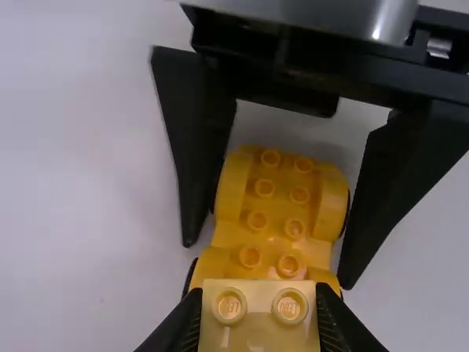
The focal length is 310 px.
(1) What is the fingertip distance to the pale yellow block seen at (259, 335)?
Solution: The separation between the fingertips and the pale yellow block seen at (259, 335) measures 14 mm.
